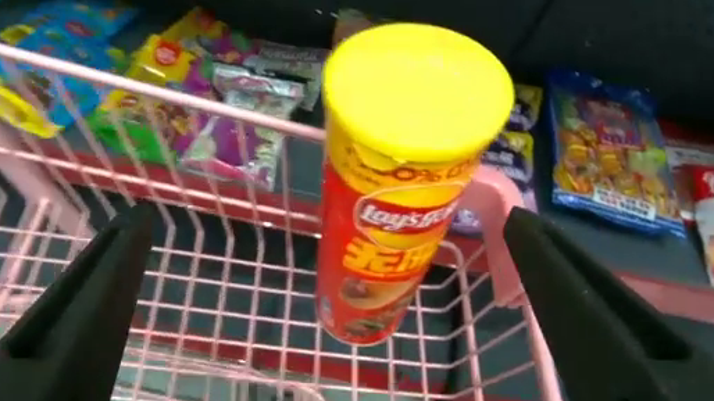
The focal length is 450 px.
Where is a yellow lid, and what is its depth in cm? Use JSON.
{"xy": [417, 82], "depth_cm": 16.3}
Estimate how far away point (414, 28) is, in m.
0.177
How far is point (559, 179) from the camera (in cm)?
52.0
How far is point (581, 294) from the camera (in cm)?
8.8
